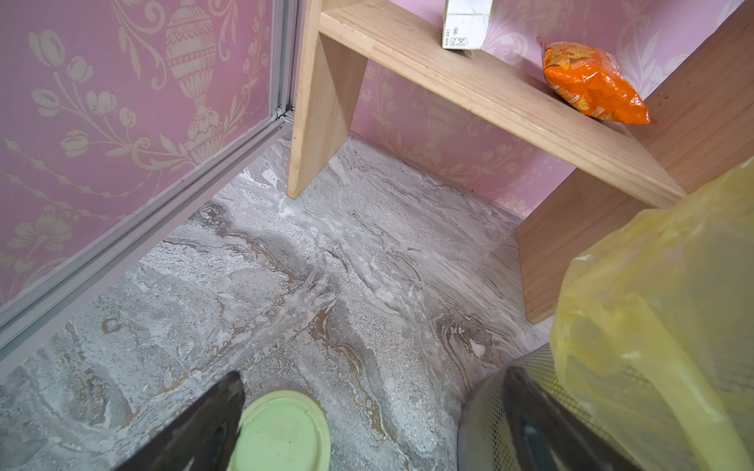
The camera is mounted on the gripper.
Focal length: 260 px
Answer up or down. In the frame, which way is the wallpaper located at [134, 82] from the pale green lid located at [284, 440]?

up

Is the pale green lid located at [284, 440] on the right-hand or left-hand side of the wallpaper located at [134, 82] in this picture?

right

